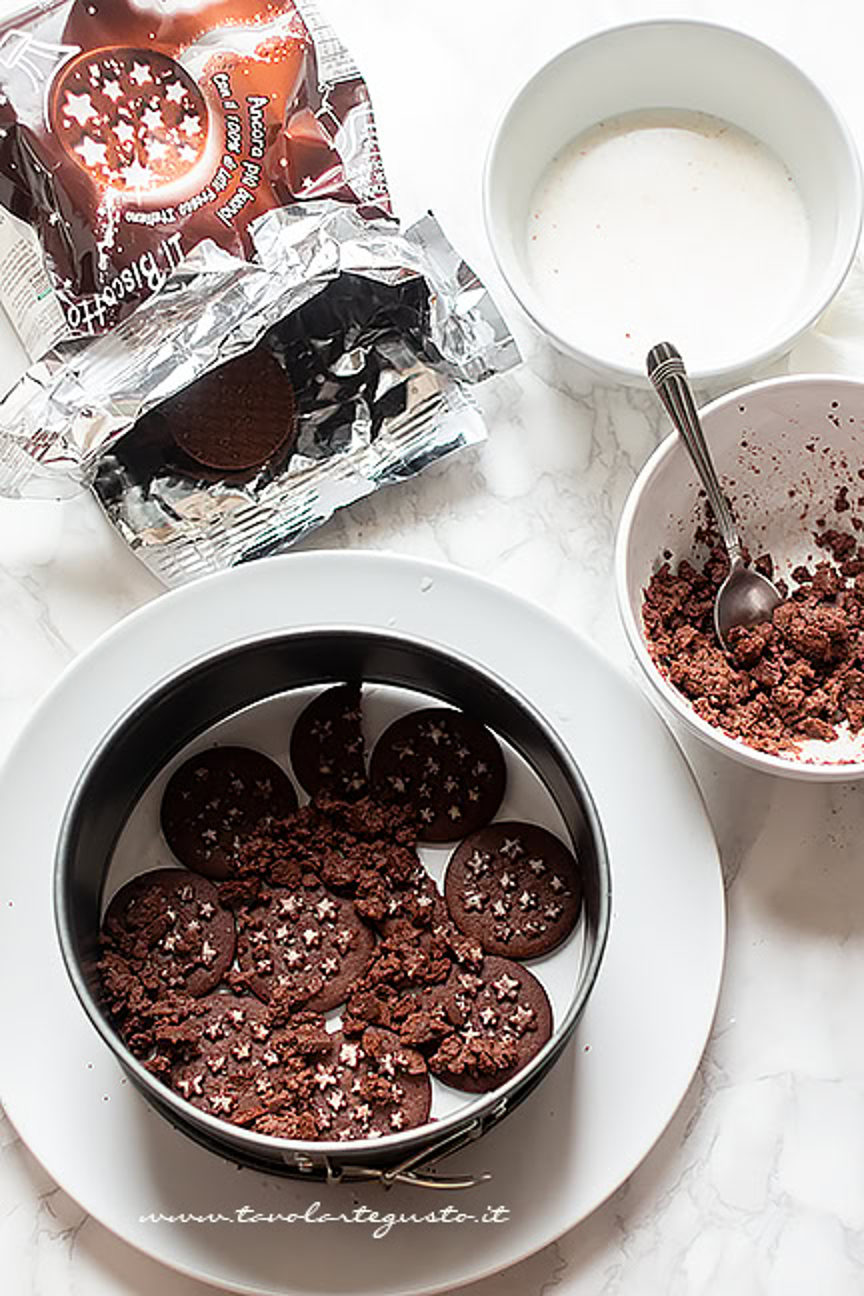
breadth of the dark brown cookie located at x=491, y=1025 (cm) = 5.6
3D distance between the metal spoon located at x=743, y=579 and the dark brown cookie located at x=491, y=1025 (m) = 0.213
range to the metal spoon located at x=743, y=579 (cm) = 100.8
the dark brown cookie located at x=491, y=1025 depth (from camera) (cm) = 97.9
